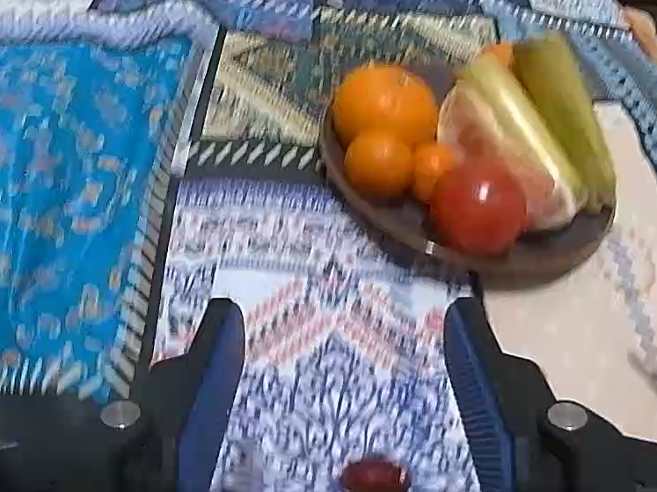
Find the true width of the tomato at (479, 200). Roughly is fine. 49 millimetres
